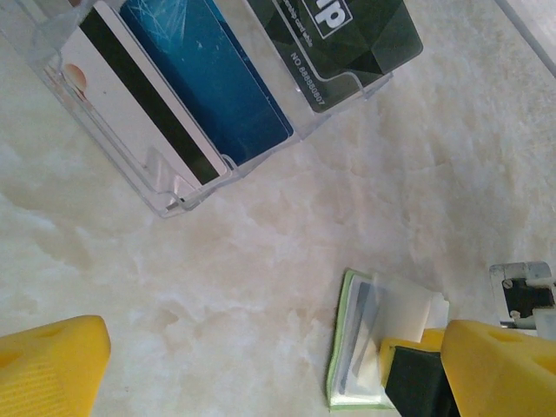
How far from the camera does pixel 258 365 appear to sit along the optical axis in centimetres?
22.2

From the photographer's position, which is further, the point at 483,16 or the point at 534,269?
the point at 483,16

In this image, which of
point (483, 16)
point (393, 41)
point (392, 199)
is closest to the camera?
point (393, 41)

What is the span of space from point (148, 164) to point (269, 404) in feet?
0.56

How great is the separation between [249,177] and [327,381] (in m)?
0.16

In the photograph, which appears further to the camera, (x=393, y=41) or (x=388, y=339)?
(x=388, y=339)

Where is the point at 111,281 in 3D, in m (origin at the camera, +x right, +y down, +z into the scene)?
(-0.083, 0.036, 0.176)

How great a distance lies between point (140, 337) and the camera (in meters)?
0.18

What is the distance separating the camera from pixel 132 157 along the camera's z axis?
17.7 cm

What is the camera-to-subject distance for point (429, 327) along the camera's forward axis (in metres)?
0.31

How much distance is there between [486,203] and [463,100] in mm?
125

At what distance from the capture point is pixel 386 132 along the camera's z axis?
306mm

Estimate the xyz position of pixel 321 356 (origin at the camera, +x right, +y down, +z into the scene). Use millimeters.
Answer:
(37, 108, 253)

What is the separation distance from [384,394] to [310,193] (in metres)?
0.18

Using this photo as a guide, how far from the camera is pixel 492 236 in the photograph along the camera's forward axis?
0.41m

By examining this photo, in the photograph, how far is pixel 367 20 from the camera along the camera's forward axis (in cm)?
14.4

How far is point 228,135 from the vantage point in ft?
0.52

